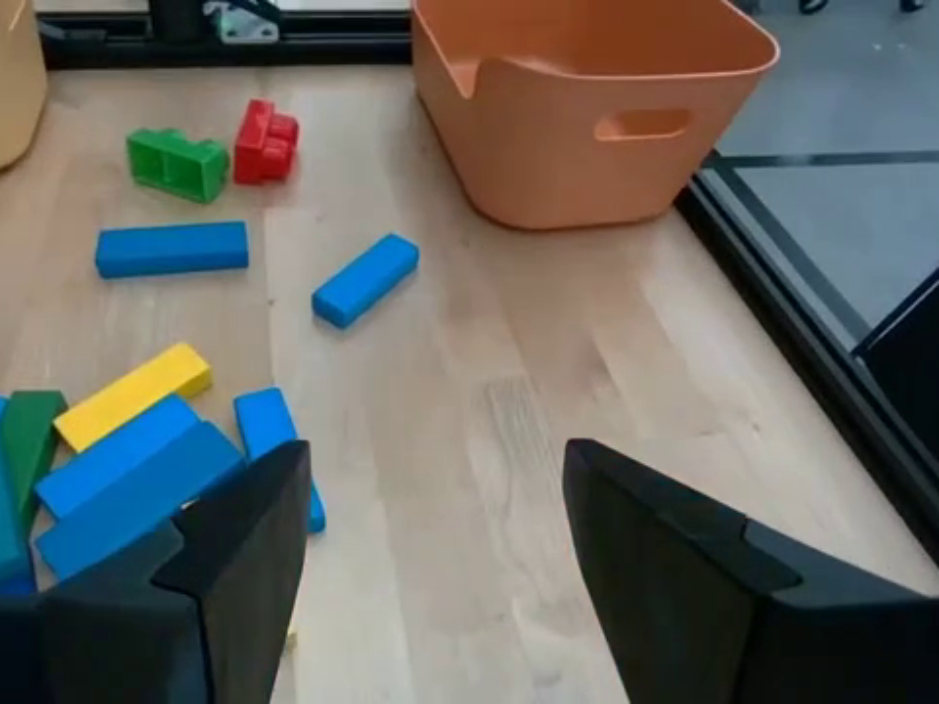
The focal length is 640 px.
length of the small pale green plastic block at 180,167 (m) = 0.068
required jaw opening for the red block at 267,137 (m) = 0.040
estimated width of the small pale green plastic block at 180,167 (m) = 0.039
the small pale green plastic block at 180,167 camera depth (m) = 0.425
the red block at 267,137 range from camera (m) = 0.446
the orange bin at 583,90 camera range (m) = 0.339
